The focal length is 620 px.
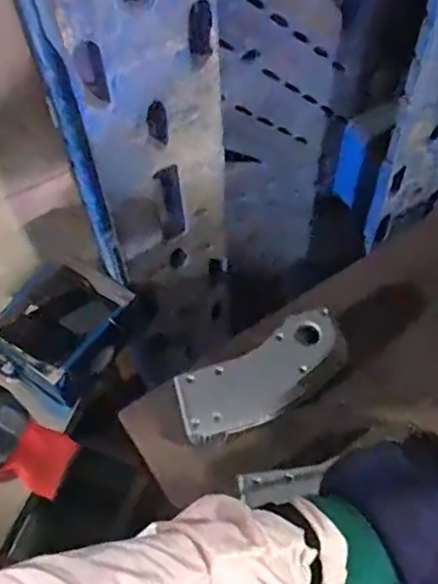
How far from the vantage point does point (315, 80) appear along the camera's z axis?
854 mm

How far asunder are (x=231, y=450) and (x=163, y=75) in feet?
1.24

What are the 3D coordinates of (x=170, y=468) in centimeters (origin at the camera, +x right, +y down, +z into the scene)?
(-4.9, 17.9, 63.8)

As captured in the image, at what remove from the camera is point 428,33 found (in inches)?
28.36

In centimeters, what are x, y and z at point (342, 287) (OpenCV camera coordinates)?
(14.5, -0.5, 73.0)

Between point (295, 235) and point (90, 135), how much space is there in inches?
24.18

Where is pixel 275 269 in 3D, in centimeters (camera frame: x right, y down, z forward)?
(10.6, -4.3, 116.3)

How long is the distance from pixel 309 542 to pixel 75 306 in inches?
20.96

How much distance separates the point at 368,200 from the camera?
1.01 m

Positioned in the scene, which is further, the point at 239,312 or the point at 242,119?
the point at 239,312

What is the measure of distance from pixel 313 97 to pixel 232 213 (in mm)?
212

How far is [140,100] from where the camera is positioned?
1.900 feet

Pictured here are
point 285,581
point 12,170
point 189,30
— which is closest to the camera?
point 285,581

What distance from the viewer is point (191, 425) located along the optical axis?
0.59 meters

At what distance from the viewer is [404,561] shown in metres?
0.43

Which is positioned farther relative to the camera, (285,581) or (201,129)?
(201,129)

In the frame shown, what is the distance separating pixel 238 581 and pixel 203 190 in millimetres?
453

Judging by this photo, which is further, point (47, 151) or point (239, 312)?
point (239, 312)

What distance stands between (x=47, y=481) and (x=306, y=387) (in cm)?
32.1

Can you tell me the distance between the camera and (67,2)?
46.2 cm

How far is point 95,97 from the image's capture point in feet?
1.81

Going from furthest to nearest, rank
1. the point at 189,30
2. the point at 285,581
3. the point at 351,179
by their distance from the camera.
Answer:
1. the point at 351,179
2. the point at 189,30
3. the point at 285,581

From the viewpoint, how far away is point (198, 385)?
0.62 meters
